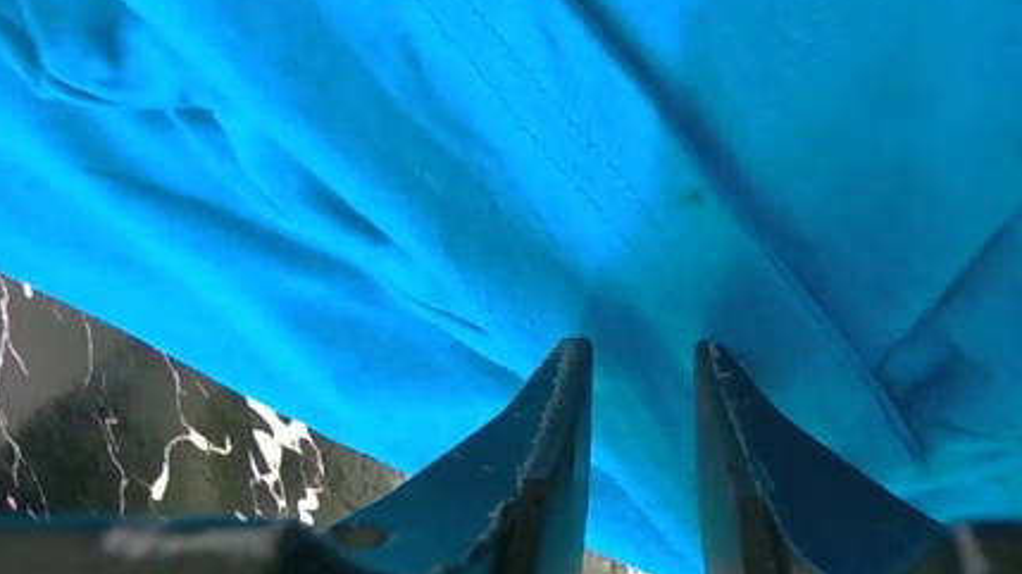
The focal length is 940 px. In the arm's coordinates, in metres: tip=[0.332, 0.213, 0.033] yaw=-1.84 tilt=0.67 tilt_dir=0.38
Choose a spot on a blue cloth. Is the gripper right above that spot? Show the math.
Blue cloth: at (372, 29)
Where the gripper would land: (658, 346)
Offset right in the image: about -0.047 m
Offset up in the image: about 0.050 m
Image right, in the arm's axes = (cos(yaw), sin(yaw)) = (cos(-1.84), sin(-1.84)) = (-0.266, -0.964)
Image up, in the arm's axes = (-sin(yaw), cos(yaw)) = (0.964, -0.266)
Move = offset right * image right + offset up * image up = -0.047 * (-0.266, -0.964) + 0.050 * (0.964, -0.266) = (0.061, 0.032) m
Goal = tip + move = (0.332, 0.213) + (0.061, 0.032) = (0.393, 0.245) m
Length of the move = sqrt(0.061^2 + 0.032^2) = 0.069 m
Lined up (within 0.02 m)? 0.069 >= 0.02, so no
